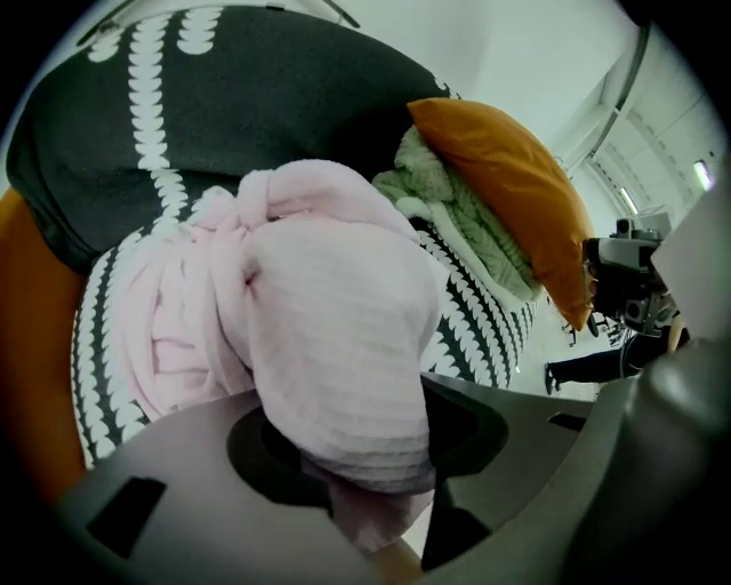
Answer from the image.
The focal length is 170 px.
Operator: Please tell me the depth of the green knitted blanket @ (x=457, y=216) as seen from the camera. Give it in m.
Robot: 0.320 metres.
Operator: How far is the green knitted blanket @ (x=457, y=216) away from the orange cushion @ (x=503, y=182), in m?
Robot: 0.118 metres.
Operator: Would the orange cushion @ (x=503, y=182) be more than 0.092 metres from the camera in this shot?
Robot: Yes.
